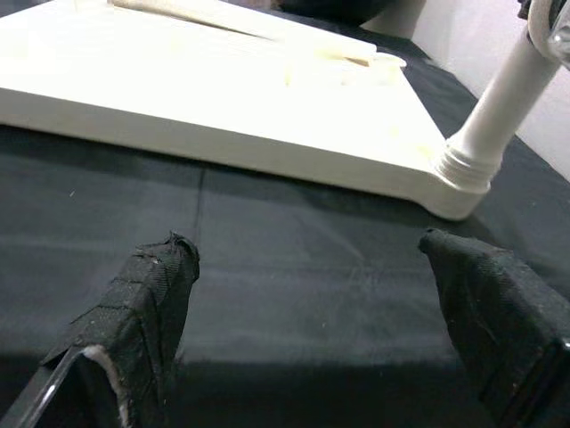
1. Which lies at a shorter distance from the camera: point (339,194) or point (373,290)?
point (373,290)
2. What's the distance from my viewpoint to point (256,333) (cm)?
19.4 cm
3. Between point (264,393) and point (200,176), which is further from where the shot was taken?
point (200,176)
4. Let me know the depth of point (508,71). Answer in cm.
25.6 cm
5. I want to know how far point (508,71) is from point (339,194). Answer in cm.
14.8 cm
6. Point (155,341) is how far from the camera (cm)?
7.2 cm
